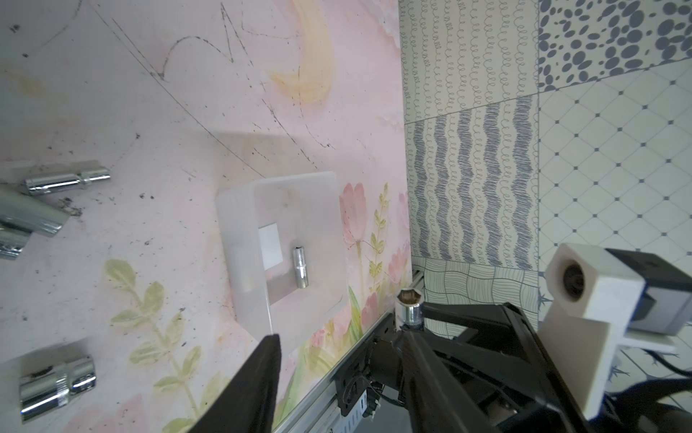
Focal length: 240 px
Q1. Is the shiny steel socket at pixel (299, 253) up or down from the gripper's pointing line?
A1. down

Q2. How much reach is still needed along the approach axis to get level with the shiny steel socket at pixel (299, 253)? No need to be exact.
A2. 18 centimeters

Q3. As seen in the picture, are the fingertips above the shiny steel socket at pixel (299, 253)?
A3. no

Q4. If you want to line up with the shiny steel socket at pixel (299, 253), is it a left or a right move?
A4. left

